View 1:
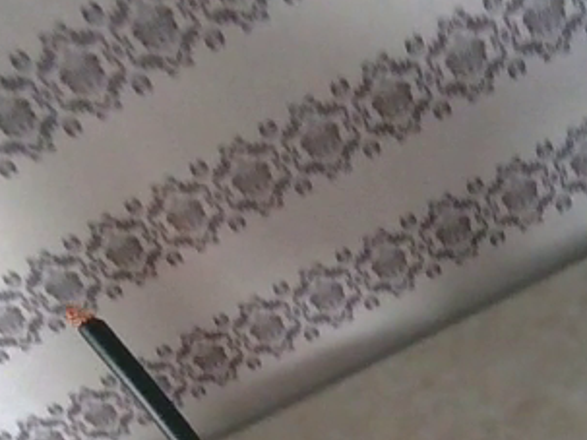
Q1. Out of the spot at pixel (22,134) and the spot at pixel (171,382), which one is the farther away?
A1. spot at pixel (171,382)

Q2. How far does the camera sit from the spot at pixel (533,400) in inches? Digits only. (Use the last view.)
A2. 22.3

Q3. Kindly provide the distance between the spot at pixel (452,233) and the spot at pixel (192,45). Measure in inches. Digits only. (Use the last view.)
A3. 10.4

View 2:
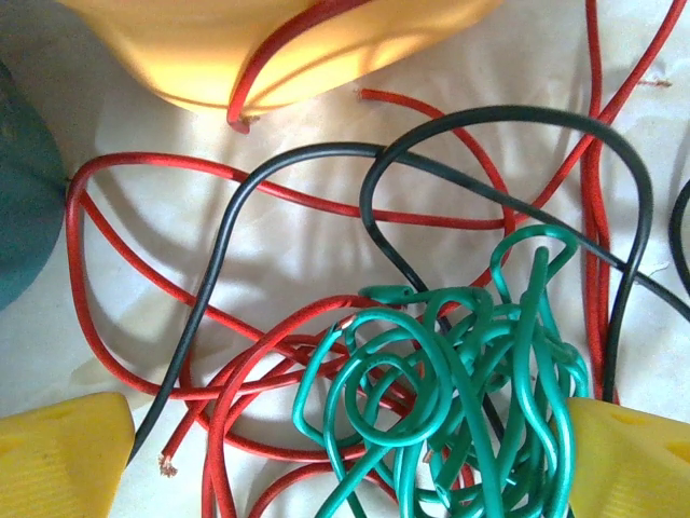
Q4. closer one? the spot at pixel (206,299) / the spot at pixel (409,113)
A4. spot at pixel (206,299)

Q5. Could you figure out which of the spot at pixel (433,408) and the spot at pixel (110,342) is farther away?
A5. spot at pixel (110,342)

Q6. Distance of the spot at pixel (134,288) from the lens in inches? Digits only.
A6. 5.0

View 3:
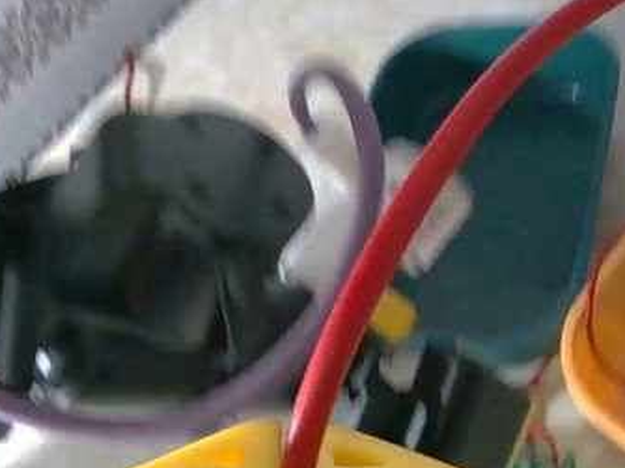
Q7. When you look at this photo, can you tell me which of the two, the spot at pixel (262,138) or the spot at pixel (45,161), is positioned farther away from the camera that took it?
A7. spot at pixel (45,161)

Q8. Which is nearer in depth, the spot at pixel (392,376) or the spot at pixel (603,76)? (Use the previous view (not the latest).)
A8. spot at pixel (392,376)

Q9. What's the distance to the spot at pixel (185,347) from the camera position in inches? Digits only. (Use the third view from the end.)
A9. 26.1

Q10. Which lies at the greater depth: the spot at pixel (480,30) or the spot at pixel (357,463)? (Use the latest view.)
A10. spot at pixel (480,30)

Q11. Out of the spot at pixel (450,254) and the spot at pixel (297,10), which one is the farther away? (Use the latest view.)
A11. spot at pixel (297,10)

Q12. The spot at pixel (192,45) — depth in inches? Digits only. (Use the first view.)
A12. 21.2

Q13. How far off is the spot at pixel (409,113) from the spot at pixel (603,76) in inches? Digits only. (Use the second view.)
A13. 2.9

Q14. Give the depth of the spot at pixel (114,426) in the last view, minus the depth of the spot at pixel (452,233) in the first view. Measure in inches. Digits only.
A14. -17.4

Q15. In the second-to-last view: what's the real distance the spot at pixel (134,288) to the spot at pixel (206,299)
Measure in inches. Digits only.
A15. 1.0

